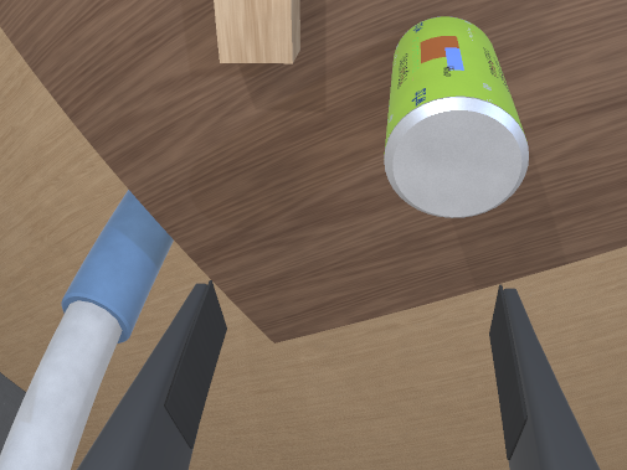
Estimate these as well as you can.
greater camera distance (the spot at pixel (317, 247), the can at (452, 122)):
The spot at pixel (317, 247)
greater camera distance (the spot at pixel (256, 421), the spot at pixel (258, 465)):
The spot at pixel (258, 465)
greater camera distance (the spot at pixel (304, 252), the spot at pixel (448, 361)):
The spot at pixel (448, 361)
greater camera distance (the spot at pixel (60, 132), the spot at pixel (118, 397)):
The spot at pixel (118, 397)
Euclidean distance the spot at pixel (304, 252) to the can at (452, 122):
26 cm
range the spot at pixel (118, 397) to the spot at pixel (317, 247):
215 cm
